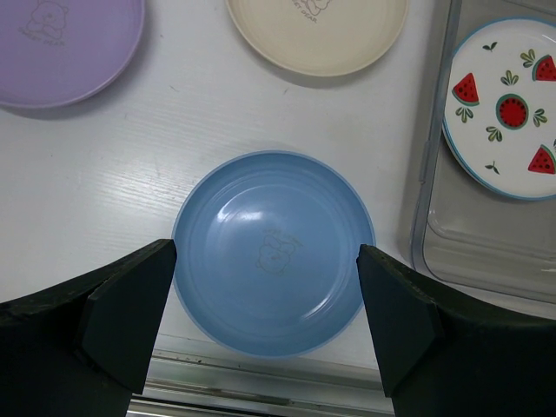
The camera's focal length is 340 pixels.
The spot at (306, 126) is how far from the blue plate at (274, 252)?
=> 13.7 cm.
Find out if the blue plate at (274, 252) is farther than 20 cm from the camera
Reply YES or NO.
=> YES.
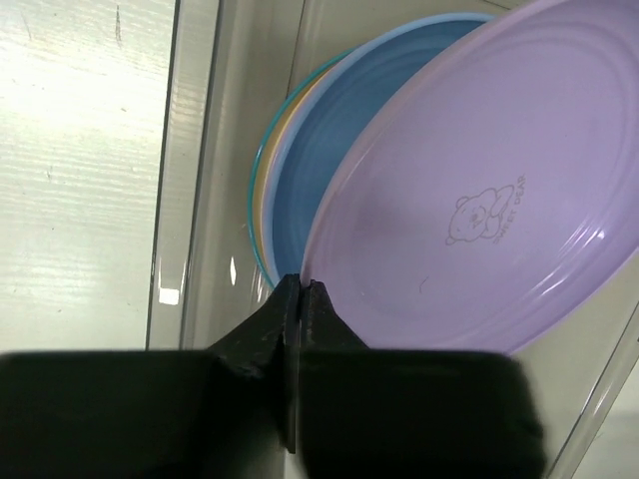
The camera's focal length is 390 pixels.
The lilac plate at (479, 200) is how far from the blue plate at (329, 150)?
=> 8.8 cm.
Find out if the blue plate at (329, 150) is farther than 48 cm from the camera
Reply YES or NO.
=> NO.
